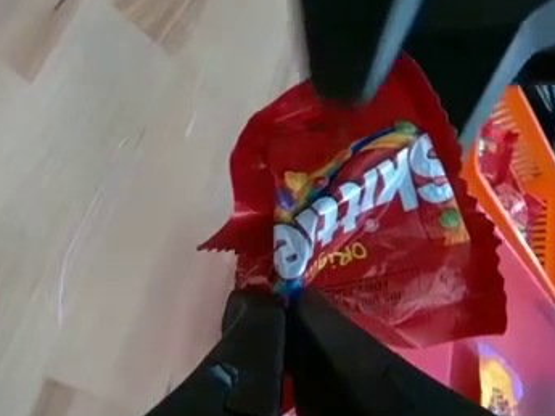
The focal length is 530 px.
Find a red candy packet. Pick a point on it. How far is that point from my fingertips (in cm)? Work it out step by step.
Where the fingertips would meet: at (296, 318), depth ≈ 10.9 cm
Red candy packet: at (356, 224), depth ≈ 10.7 cm
Forward = object depth - fingertip depth = 10.7 - 10.9 = -0.2 cm
Right of the fingertips ≈ 1.2 cm
Down from the fingertips ≈ -2.0 cm
Straight-line distance = √(forward² + right² + down²) = √((-0.2)² + 1.2² + (-2.0)²) = 2.3 cm
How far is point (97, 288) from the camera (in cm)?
17.3
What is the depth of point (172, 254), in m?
0.20
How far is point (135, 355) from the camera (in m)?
0.18
